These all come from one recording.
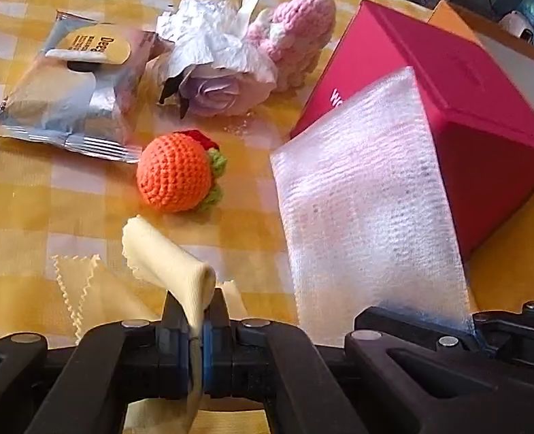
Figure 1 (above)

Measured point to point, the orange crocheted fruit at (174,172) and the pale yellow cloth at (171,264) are 0.120 m apart.
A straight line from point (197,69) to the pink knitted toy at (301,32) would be 0.085 m long.
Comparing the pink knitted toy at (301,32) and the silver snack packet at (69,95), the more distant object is the pink knitted toy.
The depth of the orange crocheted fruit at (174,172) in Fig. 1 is 0.247 m.
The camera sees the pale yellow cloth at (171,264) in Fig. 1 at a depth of 0.135 m.
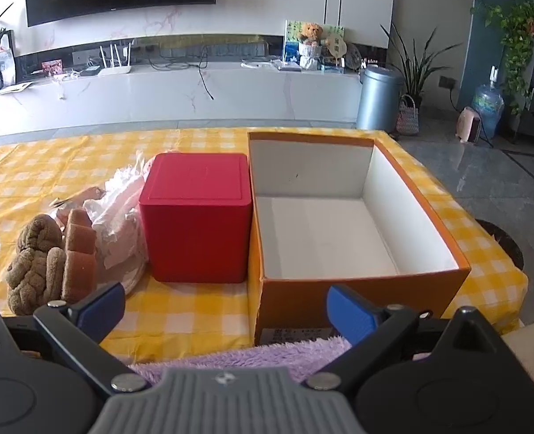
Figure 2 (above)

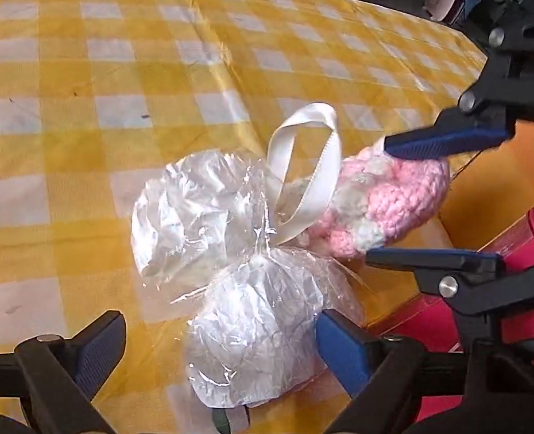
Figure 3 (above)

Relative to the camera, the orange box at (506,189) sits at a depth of 0.249 m.
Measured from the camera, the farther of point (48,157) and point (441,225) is point (441,225).
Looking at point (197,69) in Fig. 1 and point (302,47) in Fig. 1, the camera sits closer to point (197,69) in Fig. 1.
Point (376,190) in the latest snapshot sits 0.172 m from the camera.
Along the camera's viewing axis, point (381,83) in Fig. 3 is 0.377 m out.
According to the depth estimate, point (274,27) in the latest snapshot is 0.356 m from the camera.
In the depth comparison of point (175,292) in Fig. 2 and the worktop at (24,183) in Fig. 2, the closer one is point (175,292) in Fig. 2.
